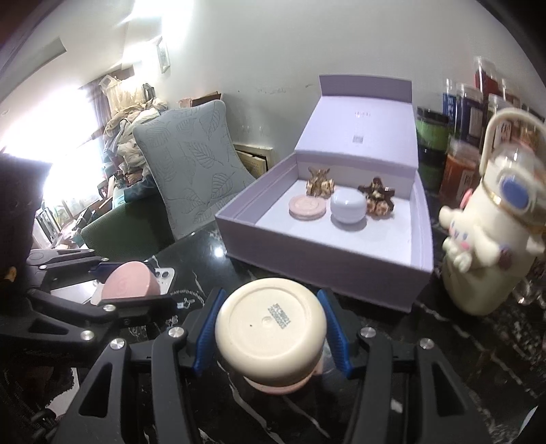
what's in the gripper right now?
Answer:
a round cream-coloured lidded item
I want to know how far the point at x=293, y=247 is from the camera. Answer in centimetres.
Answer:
Its depth is about 19.1 cm.
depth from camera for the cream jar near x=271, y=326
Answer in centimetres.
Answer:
Close to 8.5 cm.
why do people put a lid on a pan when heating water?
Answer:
It traps the heat and steam, so the water boils sooner.
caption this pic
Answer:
A gripper with blue-lined fingers holds a round cream object over a dark marbled table, in front of an open lilac box.
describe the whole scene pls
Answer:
A black gripper is holding a round cream object above a shiny dark table with pale veins, and behind it is an open lilac box with a few small round items and gold and bronze-coloured ornaments inside. Stacked jars and a cream container with animal figures on it stand on the right. At the back left there's a grey-blue patterned chair, with a pile of clothes and a bright window beyond it.
